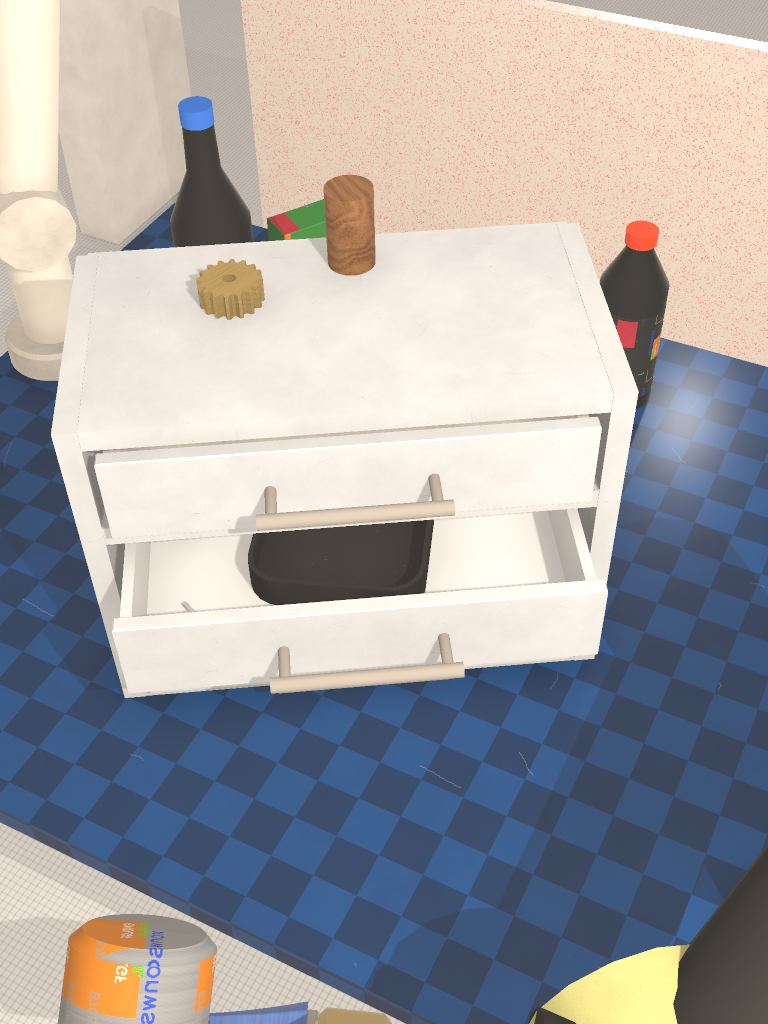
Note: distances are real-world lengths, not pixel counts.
**I'd like to know the distance between the spot at pixel column 39, row 143 and the spot at pixel column 14, row 232.**
Approximately 88 mm

**Say the depth of the spot at pixel column 56, row 34.**
Approximately 1101 mm

**Kindly provide the distance between the spot at pixel column 56, row 34 and the gear at column 230, row 289.**
Approximately 379 mm

**Which one is more in the foreground, the bottle at column 638, row 302 or the gear at column 230, row 289?**
The gear

